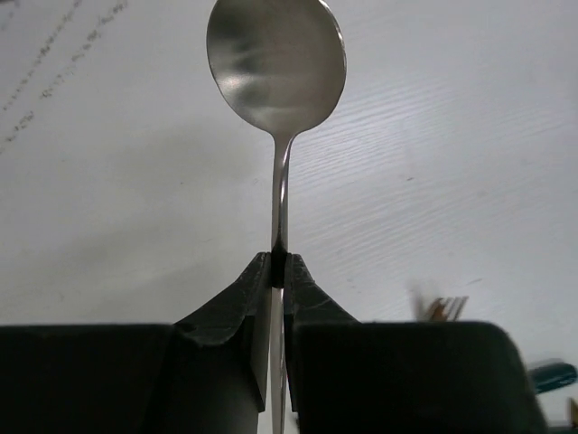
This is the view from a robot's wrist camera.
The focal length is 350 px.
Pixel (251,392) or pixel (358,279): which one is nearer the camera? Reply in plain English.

That would be pixel (251,392).

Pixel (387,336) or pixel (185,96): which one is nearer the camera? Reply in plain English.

That would be pixel (387,336).

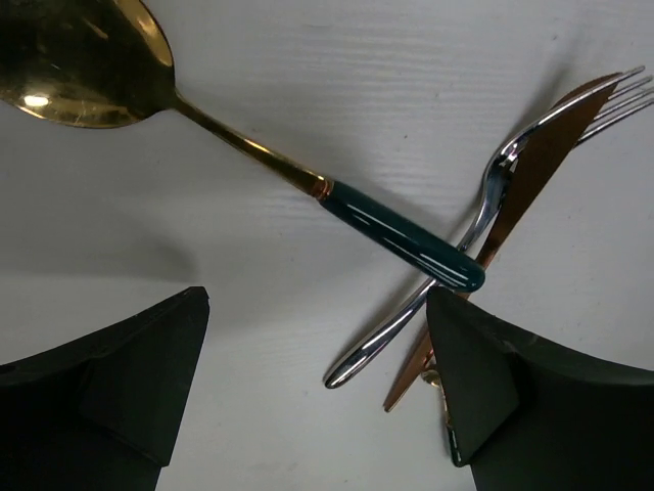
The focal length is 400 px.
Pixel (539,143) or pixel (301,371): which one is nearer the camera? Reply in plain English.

That would be pixel (539,143).

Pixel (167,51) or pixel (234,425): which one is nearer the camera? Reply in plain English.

That would be pixel (167,51).

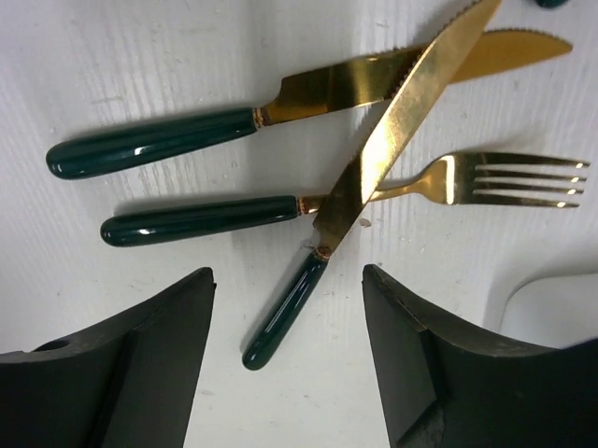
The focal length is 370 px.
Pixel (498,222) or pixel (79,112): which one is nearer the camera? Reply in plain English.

That would be pixel (79,112).

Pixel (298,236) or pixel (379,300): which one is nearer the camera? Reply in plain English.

That would be pixel (379,300).

